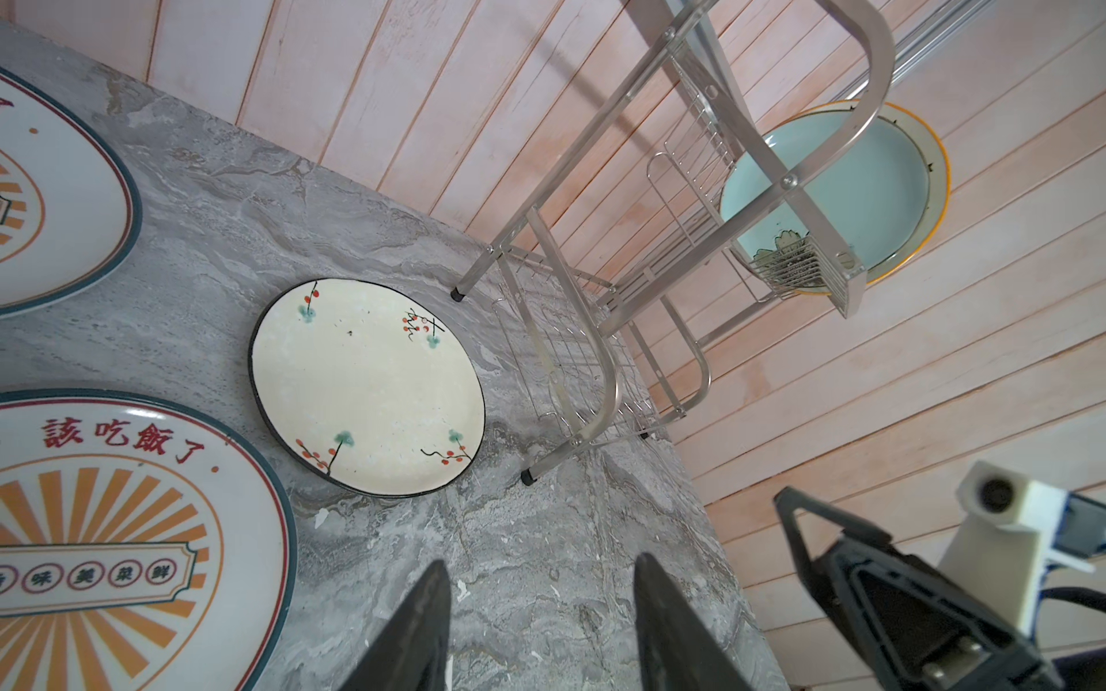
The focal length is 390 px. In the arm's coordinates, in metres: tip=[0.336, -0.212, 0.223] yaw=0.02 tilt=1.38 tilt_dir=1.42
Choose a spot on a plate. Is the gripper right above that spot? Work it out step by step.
Plate: at (363, 375)
Spot straight below the gripper: below the image
Gap right in the image ~ -0.027 m
Gap up in the image ~ 0.203 m
Image right, in the arm's axes = (cos(yaw), sin(yaw)) = (cos(0.02), sin(0.02)) = (1.000, 0.020)
Image up, in the arm's axes = (-sin(yaw), cos(yaw)) = (-0.020, 1.000)
Move = gap right * image right + gap up * image up = -0.027 * (1.000, 0.020) + 0.203 * (-0.020, 1.000) = (-0.031, 0.202) m
New position = tip + move = (0.336, -0.212) + (-0.031, 0.202) = (0.305, -0.010) m
Distance to move = sqrt((-0.031)**2 + 0.202**2) = 0.204 m
Lined up (within 0.02 m)? 0.204 >= 0.02, so no
